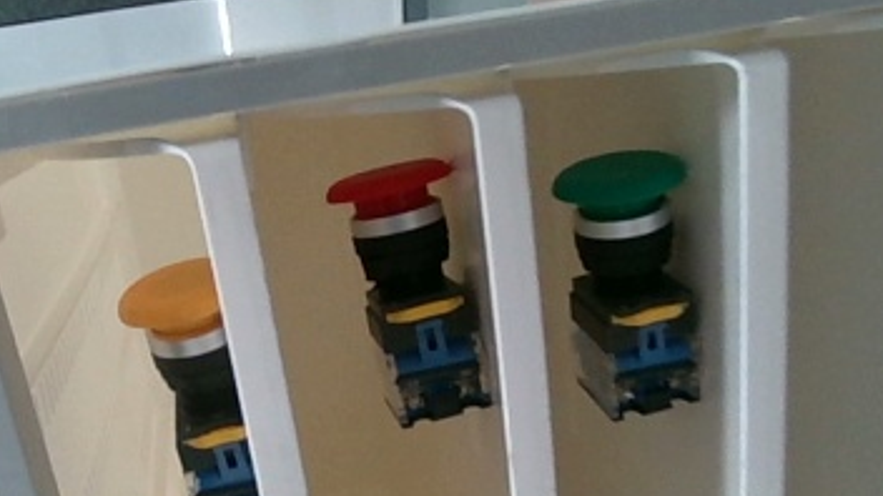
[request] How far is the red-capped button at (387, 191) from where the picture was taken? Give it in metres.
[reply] 0.287
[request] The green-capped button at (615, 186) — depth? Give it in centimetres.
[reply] 28.6
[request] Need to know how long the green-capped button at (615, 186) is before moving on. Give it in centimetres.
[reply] 3.6
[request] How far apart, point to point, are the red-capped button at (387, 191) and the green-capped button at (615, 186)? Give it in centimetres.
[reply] 6.7
